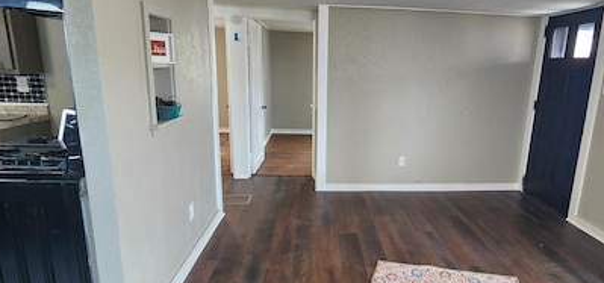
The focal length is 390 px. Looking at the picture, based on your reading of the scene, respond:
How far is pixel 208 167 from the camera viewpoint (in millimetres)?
3601

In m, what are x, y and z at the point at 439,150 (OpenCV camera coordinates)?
(1.71, 0.11, 4.59)

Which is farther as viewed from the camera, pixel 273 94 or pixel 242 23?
pixel 273 94

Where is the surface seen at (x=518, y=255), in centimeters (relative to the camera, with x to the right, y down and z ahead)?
(180, 95, 295)

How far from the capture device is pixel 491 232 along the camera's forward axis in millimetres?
3406

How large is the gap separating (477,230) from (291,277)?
1867 millimetres

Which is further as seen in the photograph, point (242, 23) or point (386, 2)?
point (242, 23)

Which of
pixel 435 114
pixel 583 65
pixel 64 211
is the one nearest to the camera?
pixel 64 211

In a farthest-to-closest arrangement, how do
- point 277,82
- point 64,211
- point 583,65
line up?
point 277,82
point 583,65
point 64,211

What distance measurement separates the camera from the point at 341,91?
4486 millimetres

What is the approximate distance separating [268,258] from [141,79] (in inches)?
63.6

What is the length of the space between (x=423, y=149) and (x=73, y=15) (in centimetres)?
375

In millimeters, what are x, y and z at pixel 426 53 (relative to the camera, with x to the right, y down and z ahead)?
(1451, -1012, 4377)

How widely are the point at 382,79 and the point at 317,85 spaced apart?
75cm

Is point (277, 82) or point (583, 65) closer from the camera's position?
point (583, 65)

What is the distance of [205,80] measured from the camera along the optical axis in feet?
11.3

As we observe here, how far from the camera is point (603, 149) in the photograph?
126 inches

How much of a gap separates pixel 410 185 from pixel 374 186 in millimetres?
458

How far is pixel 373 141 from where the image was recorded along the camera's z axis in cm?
459

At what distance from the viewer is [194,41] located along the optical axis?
3.18 metres

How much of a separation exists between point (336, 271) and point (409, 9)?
298 centimetres

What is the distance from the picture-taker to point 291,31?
8124 mm

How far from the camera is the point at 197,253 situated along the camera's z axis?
124 inches
